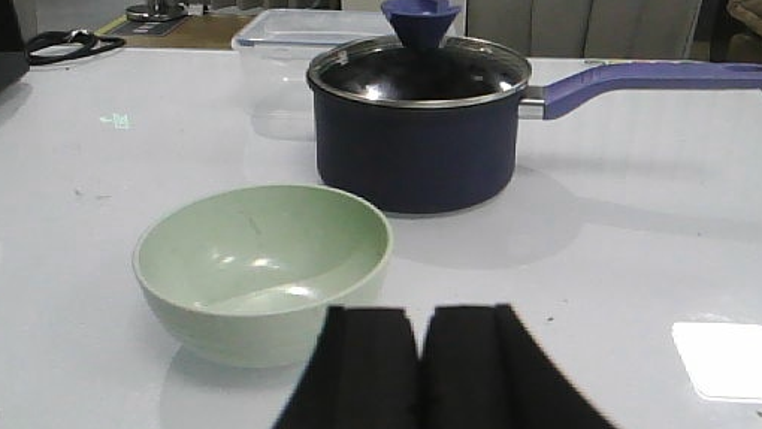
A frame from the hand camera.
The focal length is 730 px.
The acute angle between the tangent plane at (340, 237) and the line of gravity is 20°.
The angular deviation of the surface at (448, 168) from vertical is 2°.
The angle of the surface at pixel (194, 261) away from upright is 18°.
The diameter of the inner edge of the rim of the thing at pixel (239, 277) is 0.132 m.
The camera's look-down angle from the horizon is 29°.
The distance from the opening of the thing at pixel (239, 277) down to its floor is 0.055 m.
